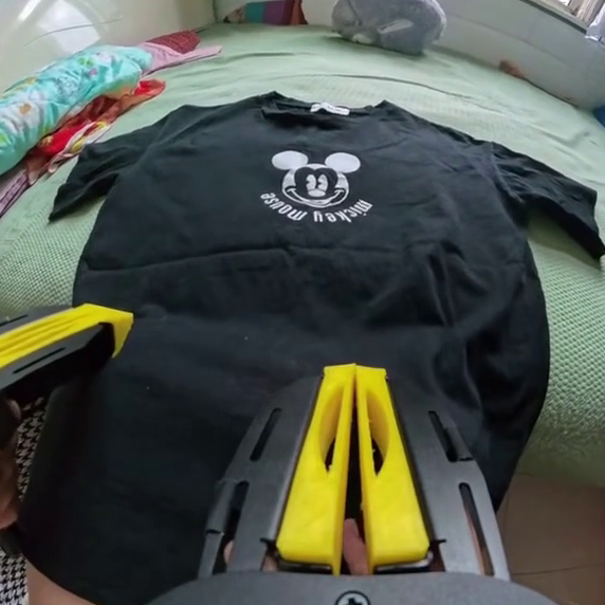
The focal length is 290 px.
Of the spot at (505, 290) and the spot at (195, 463), the one in front from the camera's view is the spot at (195, 463).
The 3D distance between the spot at (505, 290) and the spot at (544, 271) comes to 94 millimeters.
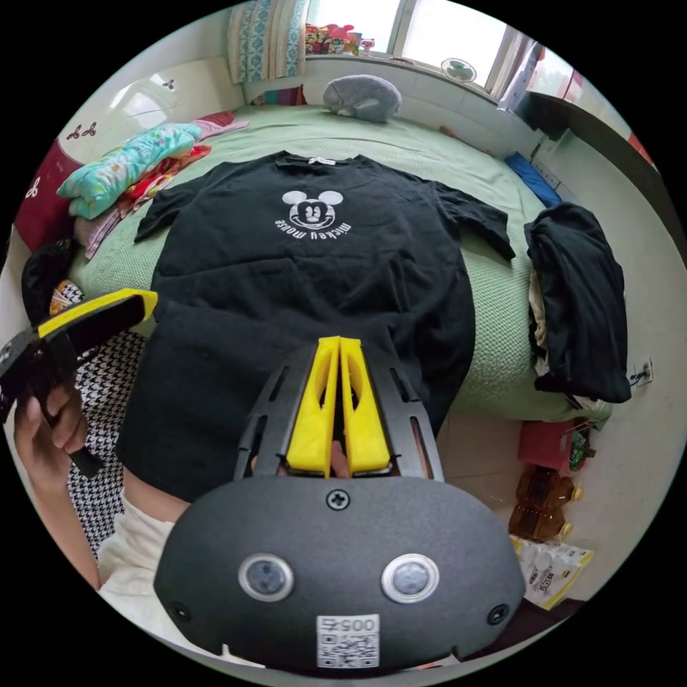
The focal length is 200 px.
Of the spot at (416, 278) and the spot at (189, 386), the one in front from the camera's view is the spot at (189, 386).
The 3D distance between the spot at (231, 354) and the spot at (464, 284) comes to 372 millimeters.
